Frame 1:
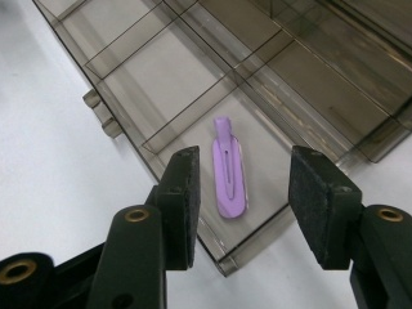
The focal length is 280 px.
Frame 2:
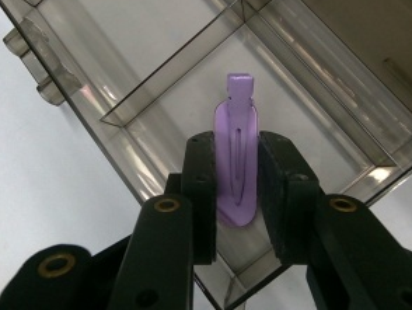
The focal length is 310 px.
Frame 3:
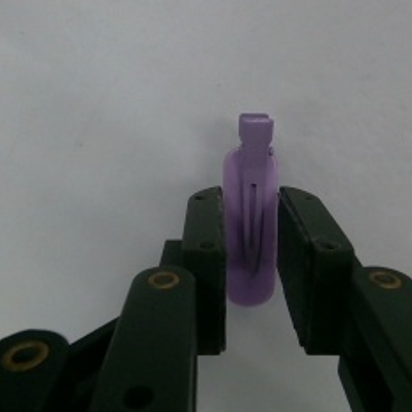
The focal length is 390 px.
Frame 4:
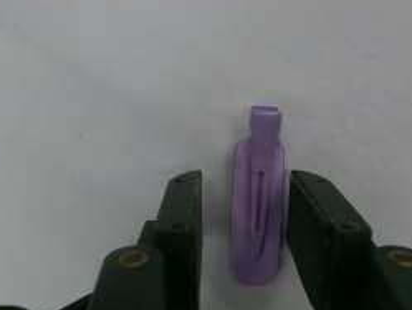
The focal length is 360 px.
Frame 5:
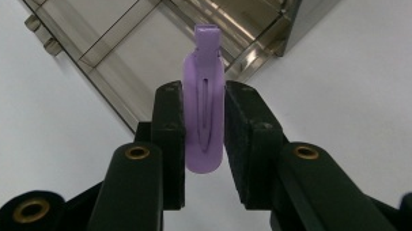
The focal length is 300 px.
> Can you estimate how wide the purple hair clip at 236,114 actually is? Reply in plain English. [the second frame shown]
The real width of the purple hair clip at 236,114 is roughly 1.2 centimetres.
